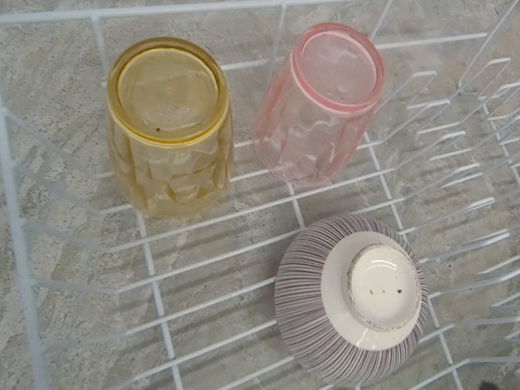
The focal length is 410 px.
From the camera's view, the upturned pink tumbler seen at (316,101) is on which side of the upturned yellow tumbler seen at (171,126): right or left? Right.
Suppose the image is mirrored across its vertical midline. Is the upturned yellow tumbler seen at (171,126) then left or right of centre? Right.
